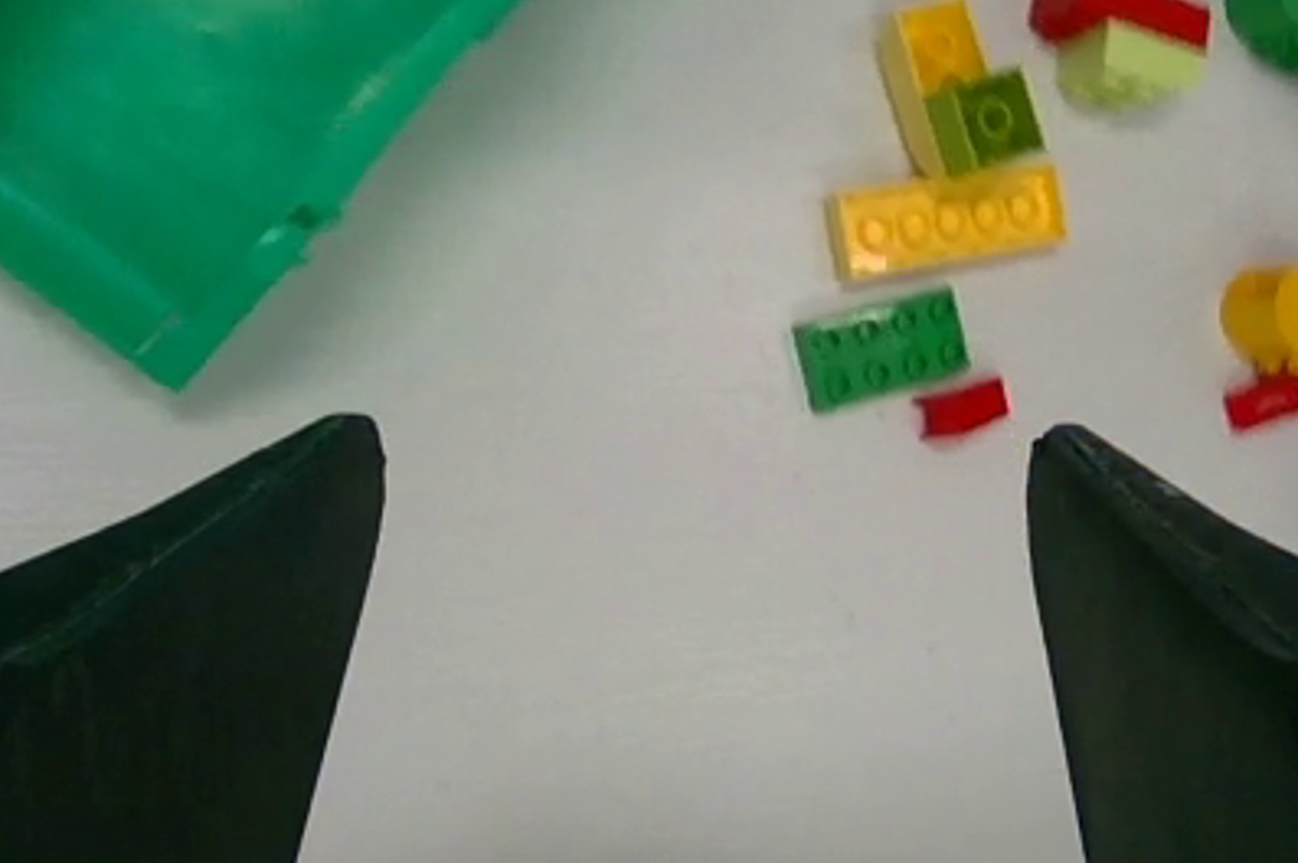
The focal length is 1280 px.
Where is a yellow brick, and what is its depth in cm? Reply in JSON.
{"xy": [897, 230], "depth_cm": 45.8}
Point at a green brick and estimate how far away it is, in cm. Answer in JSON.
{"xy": [881, 348], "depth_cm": 45.5}
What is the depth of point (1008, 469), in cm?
48.2
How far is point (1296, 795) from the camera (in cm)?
7.6
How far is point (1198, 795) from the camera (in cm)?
9.2
